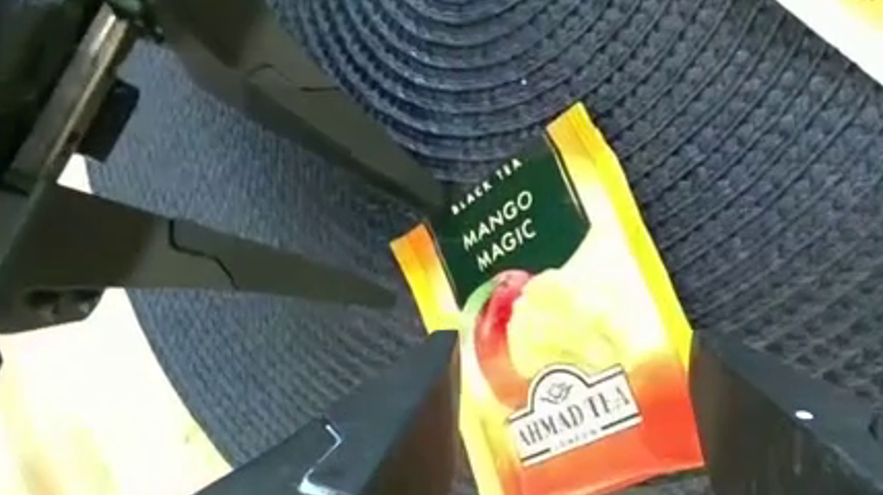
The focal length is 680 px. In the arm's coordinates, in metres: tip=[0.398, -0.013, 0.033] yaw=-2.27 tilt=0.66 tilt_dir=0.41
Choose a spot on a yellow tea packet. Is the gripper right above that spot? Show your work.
Yellow tea packet: pixel (535, 273)
Spot straight below the gripper: (673, 333)
Error right in the picture: about -0.033 m
Error up in the picture: about 0.010 m
Picture right, in the arm's axes = (cos(yaw), sin(yaw)) = (cos(-2.27), sin(-2.27)) = (-0.644, -0.765)
Picture up, in the arm's axes = (-sin(yaw), cos(yaw)) = (0.765, -0.644)
Move = error right * picture right + error up * picture up = -0.033 * (-0.644, -0.765) + 0.010 * (0.765, -0.644) = (0.029, 0.019) m
New position = tip + move = (0.398, -0.013) + (0.029, 0.019) = (0.427, 0.006) m
Distance to move = sqrt(0.029^2 + 0.019^2) = 0.035 m
Lined up (within 0.02 m)? 0.035 >= 0.02, so no
